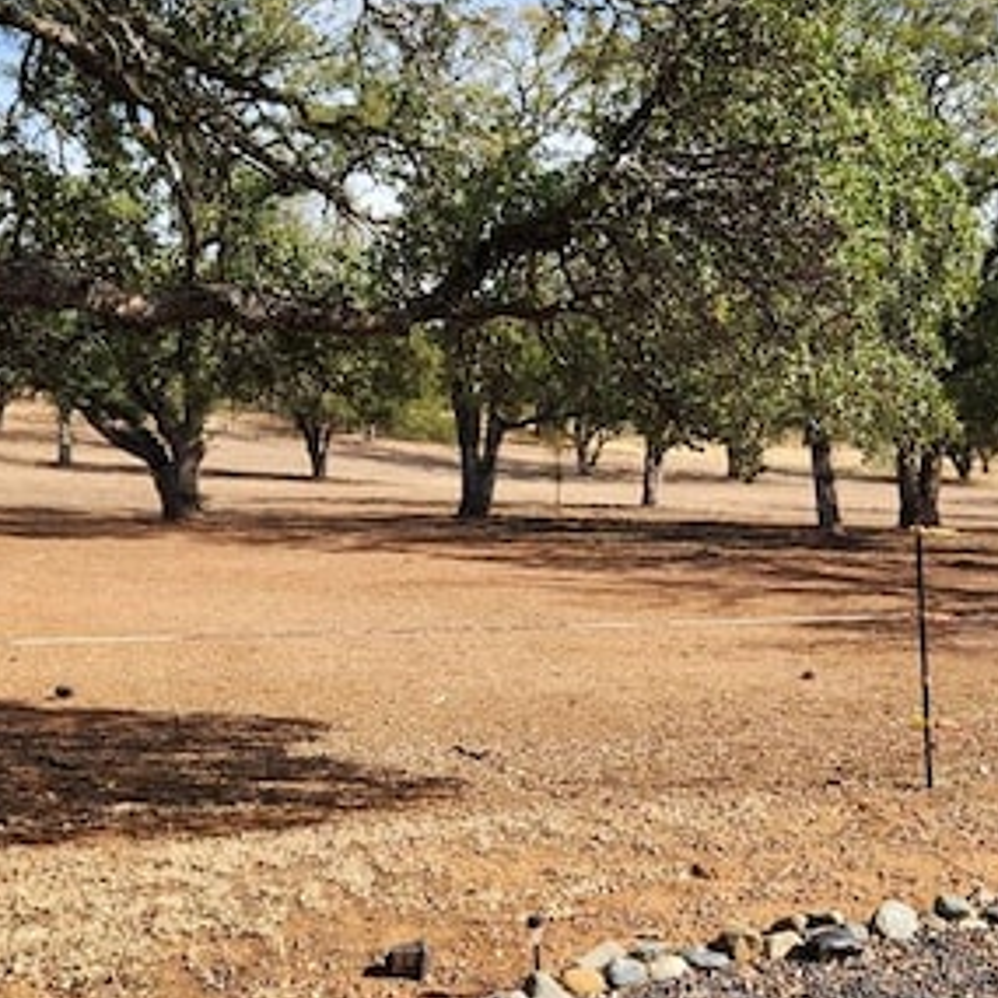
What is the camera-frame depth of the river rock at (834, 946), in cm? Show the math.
Opposite edges: (796, 947), (865, 941)
Physical size across the line of sight ≈ 31.6 cm
Size in pixels = √((865 - 796)² + (947 - 941)²) = 69 px
Focal length ≈ 1420 px
Depth = focal length · physical size / size in pixels = 1420 · 31.6 / 69 = 650.3 cm
